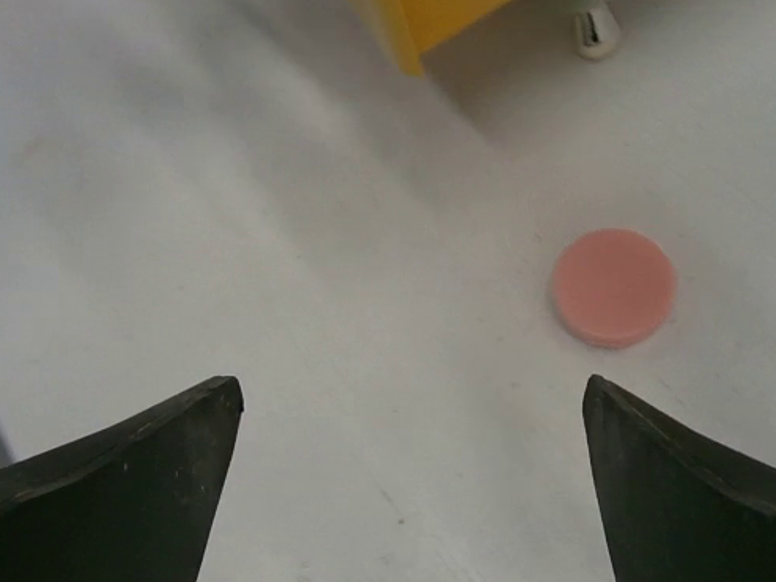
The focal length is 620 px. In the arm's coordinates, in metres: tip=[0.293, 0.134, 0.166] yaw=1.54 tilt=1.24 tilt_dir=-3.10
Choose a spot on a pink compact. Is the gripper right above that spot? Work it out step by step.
Pink compact: at (613, 285)
Going straight down, the gripper lands at: (485, 468)
Offset right in the picture ≈ 0.063 m
Offset up in the picture ≈ 0.080 m
Picture right, in the arm's axes = (cos(yaw), sin(yaw)) = (cos(1.54), sin(1.54)) = (0.031, 1.000)
Picture up, in the arm's axes = (-sin(yaw), cos(yaw)) = (-1.000, 0.031)
Move = offset right × picture right + offset up × picture up = 0.063 × (0.031, 1.000) + 0.080 × (-1.000, 0.031) = (-0.078, 0.065) m
New position = tip + move = (0.293, 0.134) + (-0.078, 0.065) = (0.215, 0.199) m
Length of the move = √((-0.078)² + 0.065²) = 0.102 m
Lined up (within 0.02 m)? 0.102 ≥ 0.02, so no
